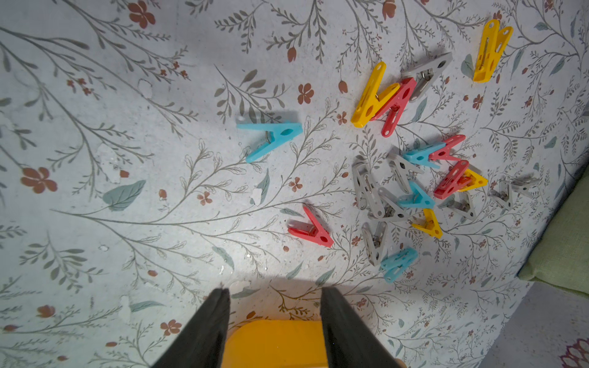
From the viewpoint of this photo, point (376,104) is 197 mm away.
From the viewpoint of this photo, point (44,353) is 170 mm away.
From the viewpoint of this photo, point (129,252) is 170 mm away.
From the viewpoint of this photo, point (105,77) is 135 mm away.
From the viewpoint of this photo, point (486,86) is 256 mm away.
From the viewpoint of this photo, point (295,54) is 172 mm away.
Point (494,43) sits 224 mm from the camera.
A string stretched from point (494,43) to point (376,104) would measure 160 mm.
